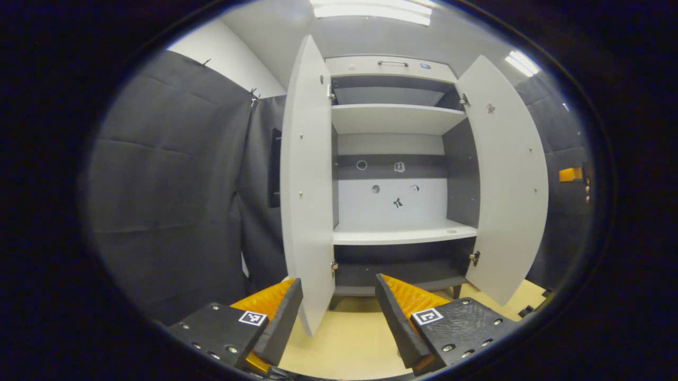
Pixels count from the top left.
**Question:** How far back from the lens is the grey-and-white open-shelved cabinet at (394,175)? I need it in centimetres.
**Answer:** 71.2 centimetres

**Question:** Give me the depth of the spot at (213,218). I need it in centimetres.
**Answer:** 76.2 centimetres

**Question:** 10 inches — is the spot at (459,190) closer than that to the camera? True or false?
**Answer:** false

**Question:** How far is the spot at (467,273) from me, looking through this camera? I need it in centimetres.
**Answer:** 38.7 centimetres

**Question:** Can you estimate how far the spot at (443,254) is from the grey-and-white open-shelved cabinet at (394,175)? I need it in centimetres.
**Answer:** 48.1 centimetres

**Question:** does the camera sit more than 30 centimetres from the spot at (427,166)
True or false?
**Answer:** true

